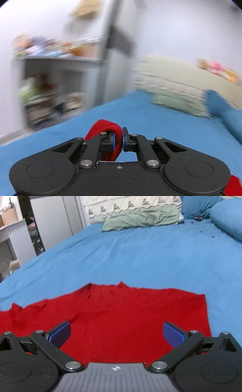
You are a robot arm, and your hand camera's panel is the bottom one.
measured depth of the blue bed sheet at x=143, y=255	0.52 m.
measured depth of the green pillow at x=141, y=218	0.97 m.
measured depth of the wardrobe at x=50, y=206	1.16 m.
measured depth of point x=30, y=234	0.99 m.
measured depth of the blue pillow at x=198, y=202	0.94 m.
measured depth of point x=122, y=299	0.31 m.
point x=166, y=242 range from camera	0.62 m.
